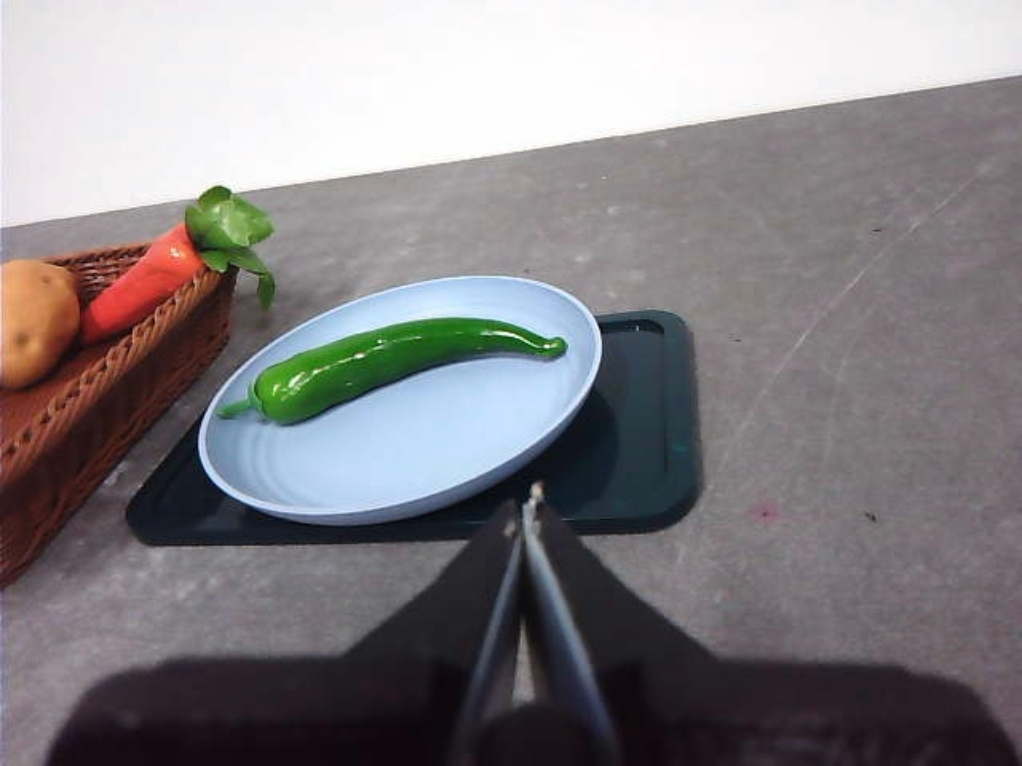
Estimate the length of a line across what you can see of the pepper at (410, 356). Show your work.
Physical size: about 15.8 cm
Edge pixels: (225, 404), (523, 328)
Apparent size = sqrt((523 - 225)^2 + (404 - 328)^2) = 308 px
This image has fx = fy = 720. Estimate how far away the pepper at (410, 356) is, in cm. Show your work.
Depth = focal length * physical size / apparent size = 720 * 15.8 / 308 = 36.9 cm
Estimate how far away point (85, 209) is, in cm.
84.0
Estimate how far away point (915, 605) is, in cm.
23.4
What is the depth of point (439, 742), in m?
0.06
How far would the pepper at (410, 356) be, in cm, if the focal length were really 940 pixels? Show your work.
Depth = focal length * physical size / apparent size = 940 * 15.8 / 308 = 48.2 cm
